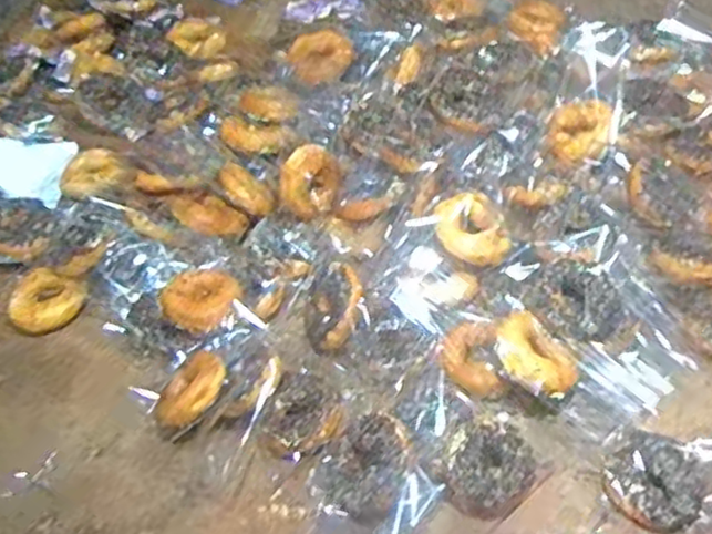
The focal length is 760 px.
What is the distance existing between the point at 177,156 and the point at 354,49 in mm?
303

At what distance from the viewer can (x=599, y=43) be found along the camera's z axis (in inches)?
43.90

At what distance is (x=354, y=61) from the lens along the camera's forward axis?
3.540ft

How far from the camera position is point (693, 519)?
65.6cm

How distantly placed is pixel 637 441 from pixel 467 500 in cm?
17.1

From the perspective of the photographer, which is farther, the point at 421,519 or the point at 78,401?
the point at 78,401

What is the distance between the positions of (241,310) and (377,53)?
0.466 m

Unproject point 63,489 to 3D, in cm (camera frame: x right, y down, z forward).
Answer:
(-29.4, 22.3, 76.1)

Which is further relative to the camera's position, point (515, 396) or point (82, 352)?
point (82, 352)

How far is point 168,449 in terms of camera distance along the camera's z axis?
0.762m

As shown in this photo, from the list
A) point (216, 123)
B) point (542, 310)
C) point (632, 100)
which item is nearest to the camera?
point (542, 310)

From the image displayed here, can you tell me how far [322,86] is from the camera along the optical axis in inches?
41.22

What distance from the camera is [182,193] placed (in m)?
0.920

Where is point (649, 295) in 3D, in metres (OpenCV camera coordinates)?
(0.299, 0.029, 0.767)

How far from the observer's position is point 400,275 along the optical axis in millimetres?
842

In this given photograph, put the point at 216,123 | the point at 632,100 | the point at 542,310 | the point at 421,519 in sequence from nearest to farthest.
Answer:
the point at 421,519 → the point at 542,310 → the point at 632,100 → the point at 216,123

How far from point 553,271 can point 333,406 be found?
0.265m

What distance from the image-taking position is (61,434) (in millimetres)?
806

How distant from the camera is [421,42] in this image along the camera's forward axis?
1081 millimetres

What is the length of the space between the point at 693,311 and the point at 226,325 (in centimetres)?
49.6

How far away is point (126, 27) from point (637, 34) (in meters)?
0.809

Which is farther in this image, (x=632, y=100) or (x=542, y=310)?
(x=632, y=100)

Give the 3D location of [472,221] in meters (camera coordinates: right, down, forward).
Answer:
(0.130, -0.051, 0.841)
